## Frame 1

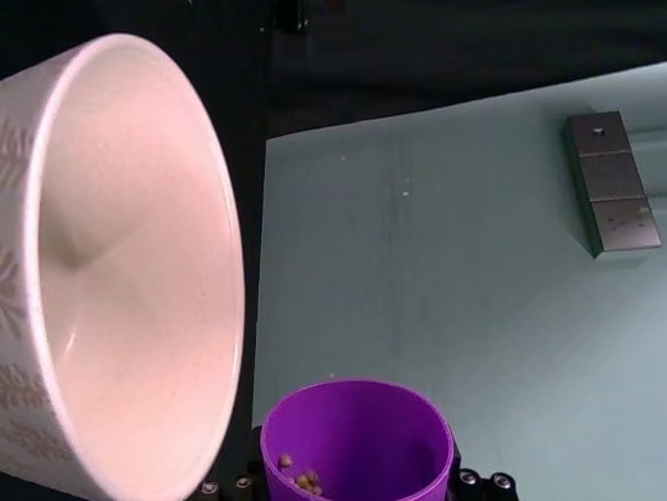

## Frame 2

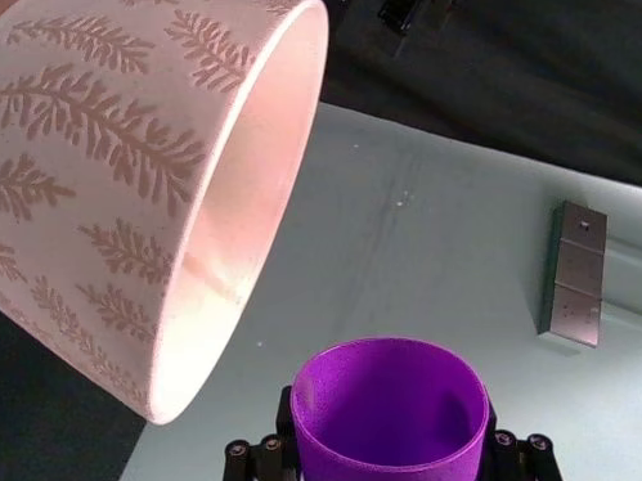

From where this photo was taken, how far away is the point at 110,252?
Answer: 4.1 inches.
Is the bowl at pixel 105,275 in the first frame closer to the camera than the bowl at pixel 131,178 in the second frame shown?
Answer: Nope.
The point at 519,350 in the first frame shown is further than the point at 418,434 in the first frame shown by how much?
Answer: 23.5 inches.
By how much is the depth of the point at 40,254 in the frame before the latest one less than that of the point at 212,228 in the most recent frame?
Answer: 1.4 inches.
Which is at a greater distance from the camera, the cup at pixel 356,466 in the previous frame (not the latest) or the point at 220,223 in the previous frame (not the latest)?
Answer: The point at 220,223 in the previous frame (not the latest).
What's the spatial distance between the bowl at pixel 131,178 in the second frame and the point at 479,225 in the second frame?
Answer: 34.0 inches.
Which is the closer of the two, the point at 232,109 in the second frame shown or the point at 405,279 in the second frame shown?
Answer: The point at 232,109 in the second frame shown.
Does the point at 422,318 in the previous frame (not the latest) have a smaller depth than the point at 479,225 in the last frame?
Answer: Yep.
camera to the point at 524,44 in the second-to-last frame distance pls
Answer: 33.3 inches.
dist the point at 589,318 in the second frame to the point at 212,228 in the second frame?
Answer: 31.2 inches.
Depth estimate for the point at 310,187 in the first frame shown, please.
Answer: 35.6 inches.
